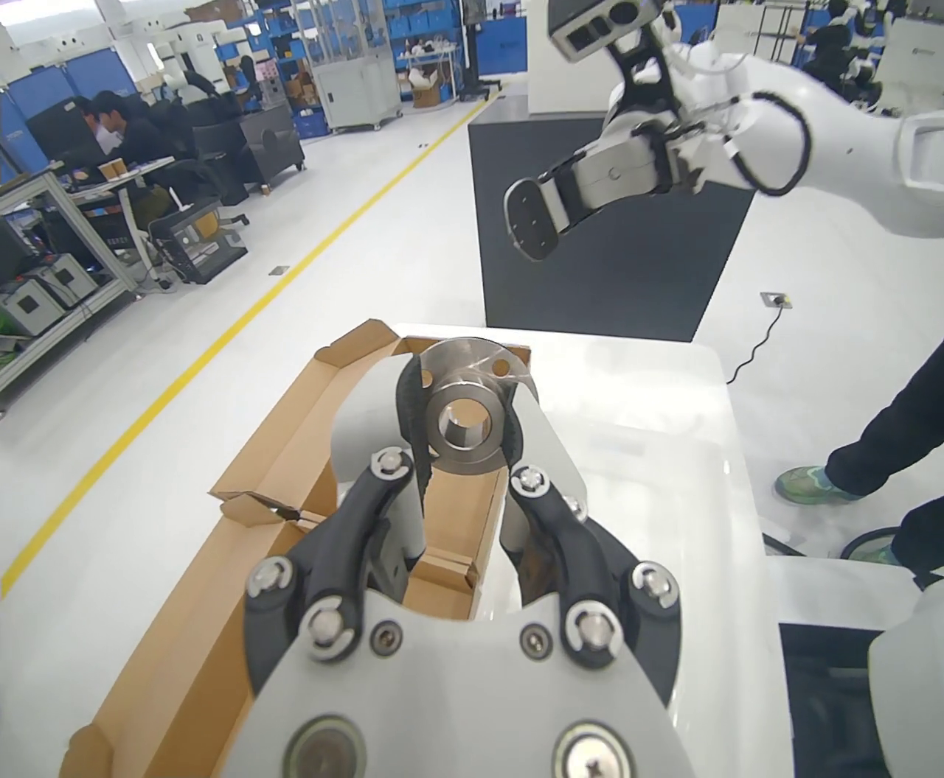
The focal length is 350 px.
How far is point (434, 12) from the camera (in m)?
4.991
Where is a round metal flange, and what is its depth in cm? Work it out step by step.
Position in the image: (480, 371)
Opposite edges: (475, 338), (486, 471)
Apparent span = √((486 - 475)² + (471 - 338)²) = 133 px
Physical span ≈ 5.2 cm
Distance from the camera = focal length × physical span / apparent span = 350 × 5.2 / 133 = 13.7 cm
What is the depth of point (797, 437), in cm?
119.1
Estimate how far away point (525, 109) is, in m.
0.946
